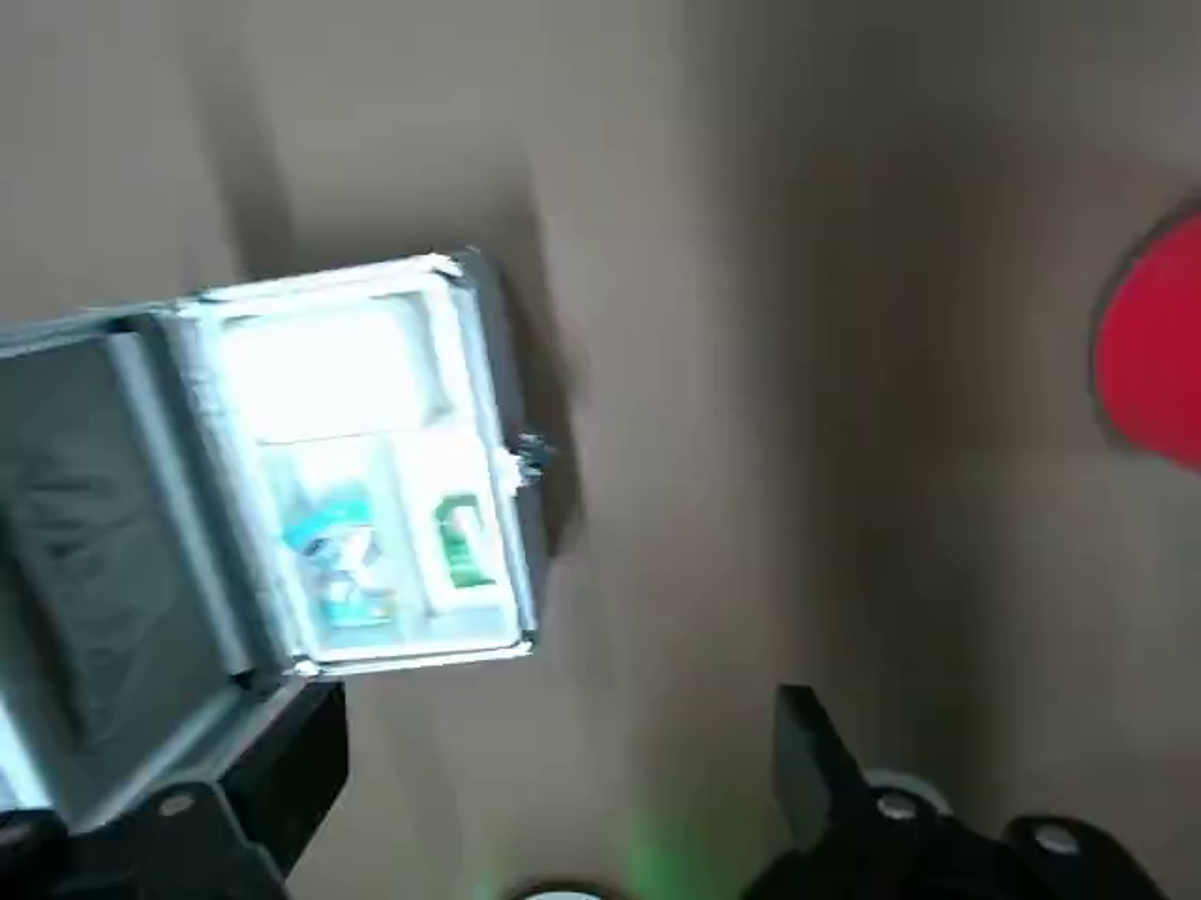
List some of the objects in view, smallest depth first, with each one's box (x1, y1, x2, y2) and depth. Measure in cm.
1. open silver metal case: [0, 251, 544, 829]; 44.9 cm
2. red round object: [1094, 208, 1201, 469]; 46.3 cm

